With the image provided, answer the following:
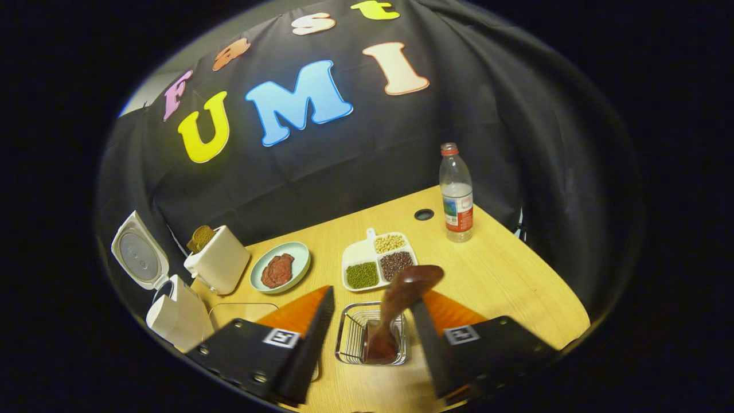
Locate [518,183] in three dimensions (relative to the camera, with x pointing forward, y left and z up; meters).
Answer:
(0.498, -0.549, 0.106)

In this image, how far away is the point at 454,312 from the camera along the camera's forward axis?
9.0 cm

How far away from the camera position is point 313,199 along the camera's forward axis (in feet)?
2.137

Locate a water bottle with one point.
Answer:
(456, 195)

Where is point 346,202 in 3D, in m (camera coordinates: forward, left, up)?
(0.664, 0.081, 0.027)

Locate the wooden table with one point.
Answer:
(504, 287)

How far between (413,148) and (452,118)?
203mm

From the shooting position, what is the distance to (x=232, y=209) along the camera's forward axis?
0.636 metres

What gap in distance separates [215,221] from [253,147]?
0.450 metres

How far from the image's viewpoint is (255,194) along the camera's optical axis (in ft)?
2.047

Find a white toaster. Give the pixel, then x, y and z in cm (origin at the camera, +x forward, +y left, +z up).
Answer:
(218, 265), at (37.9, 44.3, -18.9)

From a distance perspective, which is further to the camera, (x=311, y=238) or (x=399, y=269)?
(x=311, y=238)

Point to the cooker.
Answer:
(172,315)

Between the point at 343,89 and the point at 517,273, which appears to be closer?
the point at 517,273

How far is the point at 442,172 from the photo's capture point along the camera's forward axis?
29.8 centimetres

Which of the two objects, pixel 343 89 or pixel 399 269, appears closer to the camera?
pixel 399 269

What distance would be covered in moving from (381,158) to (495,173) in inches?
16.62

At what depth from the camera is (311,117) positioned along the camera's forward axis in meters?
0.523

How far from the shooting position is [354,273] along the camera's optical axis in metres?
0.358

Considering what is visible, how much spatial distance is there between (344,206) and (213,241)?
48.3 cm

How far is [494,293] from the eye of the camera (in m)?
0.209

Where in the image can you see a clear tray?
[229, 314]

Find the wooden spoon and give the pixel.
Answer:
(402, 296)
